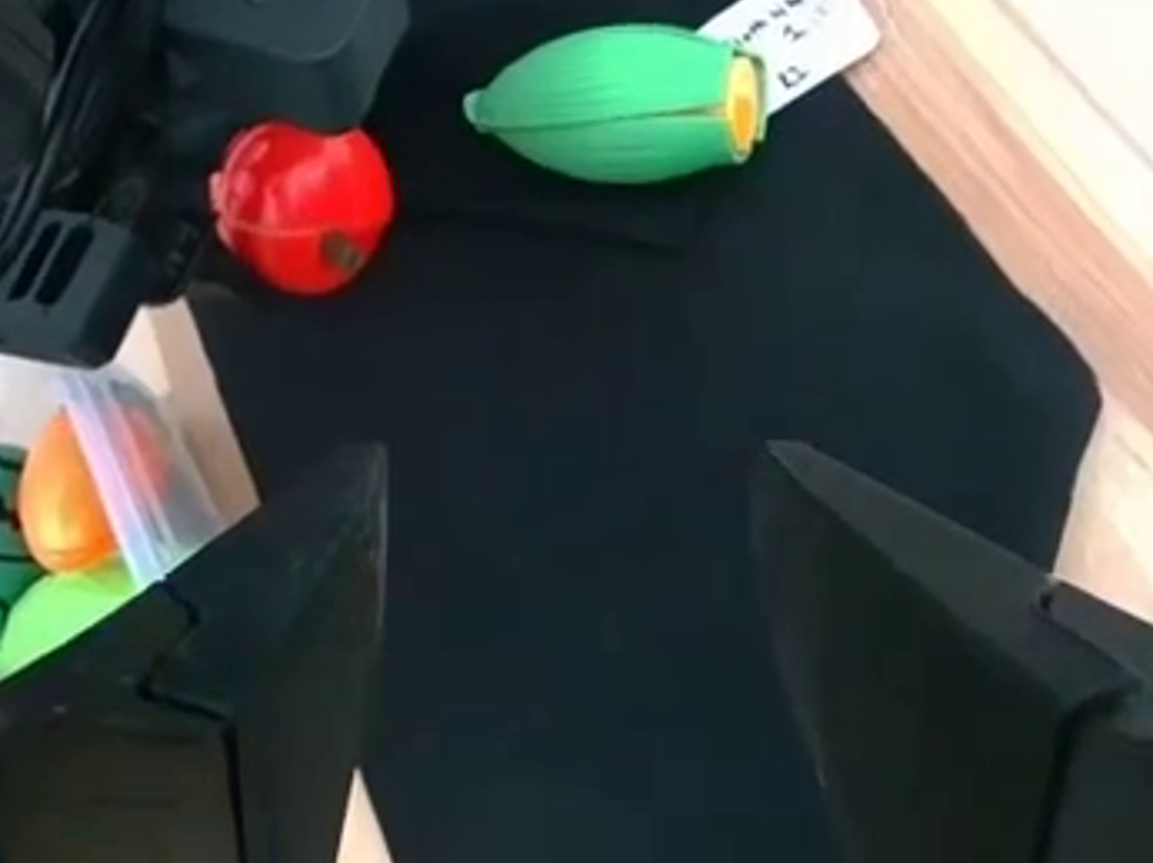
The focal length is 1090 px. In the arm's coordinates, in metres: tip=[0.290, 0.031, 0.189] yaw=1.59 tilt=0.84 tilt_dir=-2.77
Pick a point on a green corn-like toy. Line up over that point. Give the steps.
Green corn-like toy: at (614, 101)
Going straight down, the gripper lands at: (794, 665)
Offset right in the image ≈ -0.031 m
Offset up in the image ≈ 0.154 m
Image right, in the arm's axes = (cos(yaw), sin(yaw)) = (cos(1.59), sin(1.59)) = (-0.019, 1.000)
Image up, in the arm's axes = (-sin(yaw), cos(yaw)) = (-1.000, -0.019)
Move = offset right × image right + offset up × image up = -0.031 × (-0.019, 1.000) + 0.154 × (-1.000, -0.019) = (-0.153, -0.034) m
New position = tip + move = (0.290, 0.031) + (-0.153, -0.034) = (0.137, -0.003) m
Distance to move = √((-0.153)² + (-0.034)²) = 0.157 m
Lined up before the move (within 0.02 m)? 0.157 ≥ 0.02, so no
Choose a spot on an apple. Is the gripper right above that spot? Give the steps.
Apple: at (301, 204)
Going straight down, the gripper lands at: (794, 665)
Offset right in the image ≈ -0.130 m
Offset up in the image ≈ 0.137 m
Image right, in the arm's axes = (cos(yaw), sin(yaw)) = (cos(1.59), sin(1.59)) = (-0.019, 1.000)
Image up, in the arm's axes = (-sin(yaw), cos(yaw)) = (-1.000, -0.019)
Move = offset right × image right + offset up × image up = -0.130 × (-0.019, 1.000) + 0.137 × (-1.000, -0.019) = (-0.135, -0.133) m
New position = tip + move = (0.290, 0.031) + (-0.135, -0.133) = (0.155, -0.102) m
Distance to move = √((-0.135)² + (-0.133)²) = 0.190 m
Lined up (within 0.02 m)? 0.190 ≥ 0.02, so no
